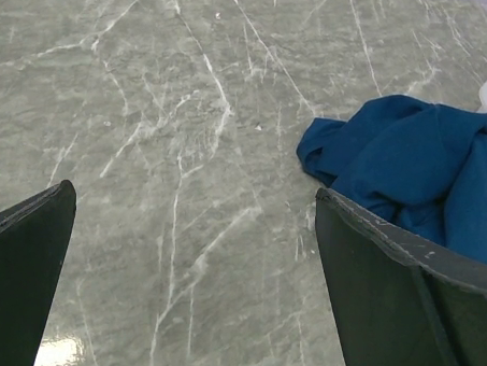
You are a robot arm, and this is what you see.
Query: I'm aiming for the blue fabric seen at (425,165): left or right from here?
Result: right
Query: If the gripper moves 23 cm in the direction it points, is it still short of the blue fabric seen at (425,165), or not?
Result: no
